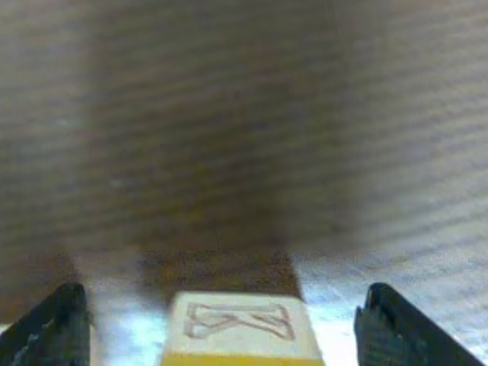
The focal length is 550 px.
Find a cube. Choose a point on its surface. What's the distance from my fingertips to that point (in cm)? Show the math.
Where the fingertips would meet: at (214, 316), depth ≈ 9.5 cm
Cube: at (243, 360), depth ≈ 8.9 cm
Ahead = object depth − fingertip depth = 8.9 − 9.5 = -0.6 cm
Right of the fingertips ≈ 0.5 cm
Down from the fingertips ≈ 0.5 cm
Distance = √(ahead² + right² + down²) = √((-0.6)² + 0.5² + 0.5²) = 0.9 cm
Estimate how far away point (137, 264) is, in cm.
12.3
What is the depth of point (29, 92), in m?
0.12
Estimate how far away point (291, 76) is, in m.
0.12
